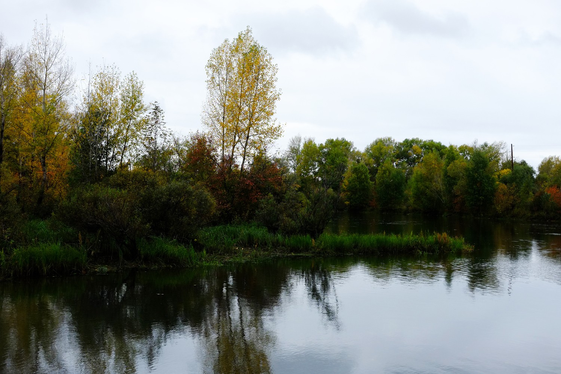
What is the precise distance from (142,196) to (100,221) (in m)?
2.16

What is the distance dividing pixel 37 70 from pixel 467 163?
55.0 meters

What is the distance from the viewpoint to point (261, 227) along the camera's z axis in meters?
19.0

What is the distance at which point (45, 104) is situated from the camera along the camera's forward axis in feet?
81.8

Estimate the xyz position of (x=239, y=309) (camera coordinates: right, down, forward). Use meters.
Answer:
(-0.87, 2.57, 8.73)

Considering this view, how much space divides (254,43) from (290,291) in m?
17.9

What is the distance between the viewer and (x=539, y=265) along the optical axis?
1564 cm

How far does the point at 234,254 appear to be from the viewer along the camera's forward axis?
52.9ft

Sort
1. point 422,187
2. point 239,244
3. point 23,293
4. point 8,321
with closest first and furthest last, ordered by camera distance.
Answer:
point 8,321
point 23,293
point 239,244
point 422,187

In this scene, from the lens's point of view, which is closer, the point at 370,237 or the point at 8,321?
the point at 8,321

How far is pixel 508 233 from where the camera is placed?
3159 cm

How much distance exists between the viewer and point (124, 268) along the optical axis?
13.1 metres

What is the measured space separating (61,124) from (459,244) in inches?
984

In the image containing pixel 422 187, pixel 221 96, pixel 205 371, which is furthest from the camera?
pixel 422 187

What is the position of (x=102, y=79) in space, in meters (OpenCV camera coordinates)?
(-10.89, -6.56, 25.47)

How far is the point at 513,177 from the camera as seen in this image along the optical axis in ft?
177

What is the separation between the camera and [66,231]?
13.5 meters

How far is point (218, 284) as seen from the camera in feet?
37.2

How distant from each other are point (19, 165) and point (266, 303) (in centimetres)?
2578

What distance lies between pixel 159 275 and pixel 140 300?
3.28 meters

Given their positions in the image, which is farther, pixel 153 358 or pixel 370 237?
pixel 370 237

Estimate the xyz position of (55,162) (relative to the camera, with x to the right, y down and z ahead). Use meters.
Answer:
(-14.06, -1.50, 25.94)

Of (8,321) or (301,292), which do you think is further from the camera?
(301,292)
